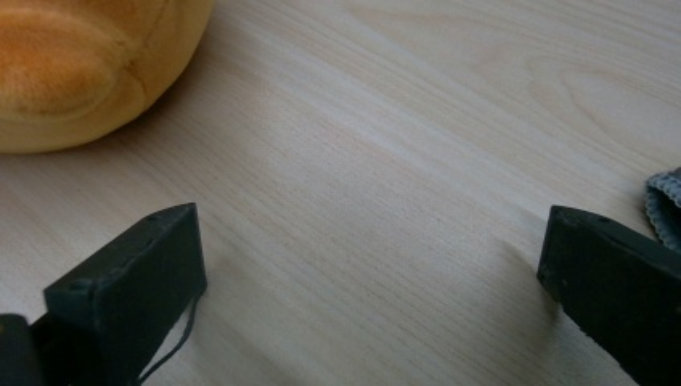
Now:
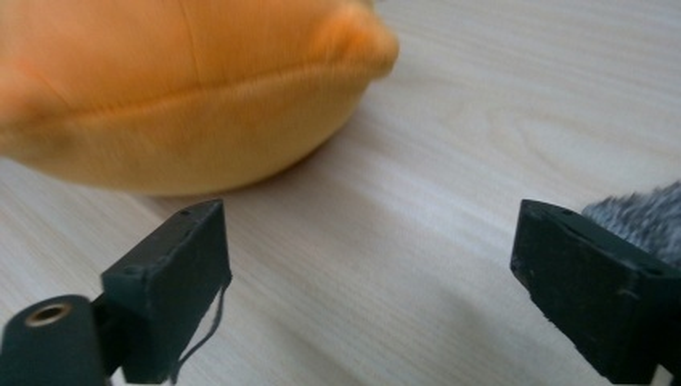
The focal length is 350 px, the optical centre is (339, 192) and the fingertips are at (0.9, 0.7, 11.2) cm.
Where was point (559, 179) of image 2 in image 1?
[612, 143]
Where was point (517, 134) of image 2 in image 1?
[562, 88]
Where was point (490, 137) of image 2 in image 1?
[531, 90]
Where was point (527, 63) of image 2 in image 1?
[574, 9]
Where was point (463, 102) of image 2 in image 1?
[499, 47]
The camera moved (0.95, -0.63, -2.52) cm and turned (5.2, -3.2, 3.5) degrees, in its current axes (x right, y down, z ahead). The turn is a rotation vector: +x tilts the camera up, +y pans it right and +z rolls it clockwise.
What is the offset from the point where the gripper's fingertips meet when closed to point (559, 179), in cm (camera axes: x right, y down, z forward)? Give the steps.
In image 1: (612, 143)
Lens distortion: small
Corrected for the turn = (612, 143) rotated by (-5.2, 3.2, -3.5) degrees = (639, 156)
Disparity in x = 639 - 559 = 80 px
Pixels from centre = 639 - 339 = 300 px
Depth = (focal length × move right - pixels from centre × move ahead) / disparity = (350 × 0.95 - 300 × (-2.52)) / 80 = (332.5 - (-756)) / 80 = 1088.5 / 80 = 13.6 cm
Right of the camera = (x - centre x) × depth / focal length = (559 - 339) × 13.6 / 350 = 8.5 cm
Down from the camera = (y - centre y) × depth / focal length = (179 - 192) × 13.6 / 350 = -0.5 cm
From the fingertips = (right, down, depth) - fingertips = (8.5, -0.5, 13.6) - (0.9, 0.7, 11.2) = (7.6, -1.2, 2.4) cm
Is that point where the fingertips would close? no
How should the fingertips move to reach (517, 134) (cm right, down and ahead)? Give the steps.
In image 1: (562, 88)
Lens distortion: small
Corrected for the turn = (562, 88) rotated by (-5.2, 3.2, -3.5) degrees = (579, 105)
Disparity in x = 579 - 517 = 62 px
Pixels from centre = 579 - 339 = 240 px
Depth = (focal length × move right - pixels from centre × move ahead) / disparity = (350 × 0.95 - 240 × (-2.52)) / 62 = (332.5 - (-604.8)) / 62 = 937.3 / 62 = 15.1 cm
Right of the camera = (x - centre x) × depth / focal length = (517 - 339) × 15.1 / 350 = 7.7 cm
Down from the camera = (y - centre y) × depth / focal length = (134 - 192) × 15.1 / 350 = -2.5 cm
From the fingertips = (right, down, depth) - fingertips = (7.7, -2.5, 15.1) - (0.9, 0.7, 11.2) = (6.8, -3.2, 3.9) cm
Is that point where the fingertips would close? no
